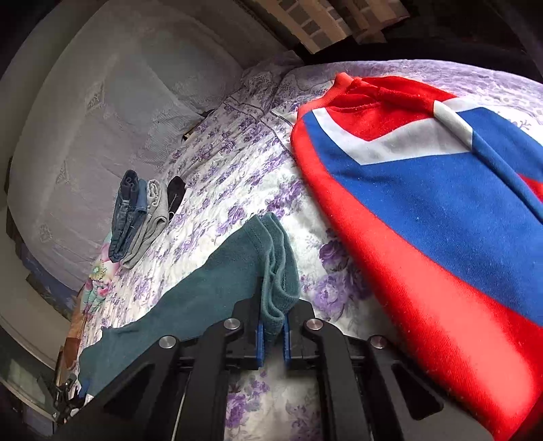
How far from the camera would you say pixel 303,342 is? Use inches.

~2.8 inches

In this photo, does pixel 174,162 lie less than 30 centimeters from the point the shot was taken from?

no

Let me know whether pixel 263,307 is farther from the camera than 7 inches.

no

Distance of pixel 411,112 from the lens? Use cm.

~10.4 centimeters

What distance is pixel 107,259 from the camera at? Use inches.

~25.0 inches

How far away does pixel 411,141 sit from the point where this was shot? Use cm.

~9.7 centimeters

